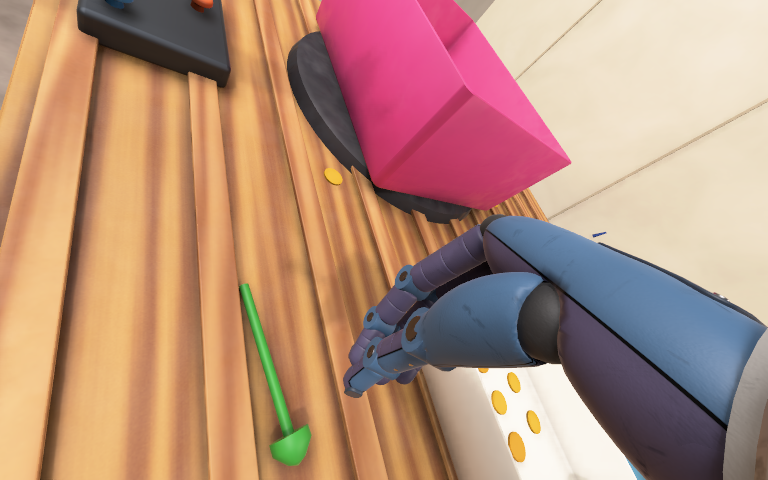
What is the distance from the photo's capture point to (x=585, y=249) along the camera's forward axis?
8.2 cm

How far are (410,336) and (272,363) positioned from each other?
0.735ft

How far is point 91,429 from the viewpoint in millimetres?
210

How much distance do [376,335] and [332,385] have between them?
0.209 m

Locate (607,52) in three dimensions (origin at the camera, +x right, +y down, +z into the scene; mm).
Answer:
(1036, -869, 1344)

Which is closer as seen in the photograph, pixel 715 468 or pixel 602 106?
pixel 715 468

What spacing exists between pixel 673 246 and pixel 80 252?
1.681 metres

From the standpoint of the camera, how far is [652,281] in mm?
65

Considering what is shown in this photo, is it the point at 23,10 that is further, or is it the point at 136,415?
the point at 23,10

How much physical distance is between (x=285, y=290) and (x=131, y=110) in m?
0.281

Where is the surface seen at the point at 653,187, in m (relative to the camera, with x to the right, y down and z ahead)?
(1.121, -0.218, 1.207)

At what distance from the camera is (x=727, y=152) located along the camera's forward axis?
106.2 cm

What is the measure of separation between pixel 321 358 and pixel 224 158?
28.2 centimetres

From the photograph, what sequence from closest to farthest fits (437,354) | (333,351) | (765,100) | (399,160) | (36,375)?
(437,354), (36,375), (333,351), (399,160), (765,100)

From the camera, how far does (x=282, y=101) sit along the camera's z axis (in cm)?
50.8

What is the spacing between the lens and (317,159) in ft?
1.669

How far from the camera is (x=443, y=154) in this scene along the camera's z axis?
1.574ft

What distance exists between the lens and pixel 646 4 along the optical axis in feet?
4.098

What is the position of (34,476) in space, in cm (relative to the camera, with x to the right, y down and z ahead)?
(-21.7, 14.7, 18.0)

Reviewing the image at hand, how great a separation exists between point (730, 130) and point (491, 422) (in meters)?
1.491

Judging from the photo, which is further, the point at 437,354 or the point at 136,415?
the point at 136,415

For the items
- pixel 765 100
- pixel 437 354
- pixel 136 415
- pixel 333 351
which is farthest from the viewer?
pixel 765 100

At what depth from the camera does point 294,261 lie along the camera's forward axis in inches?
15.00
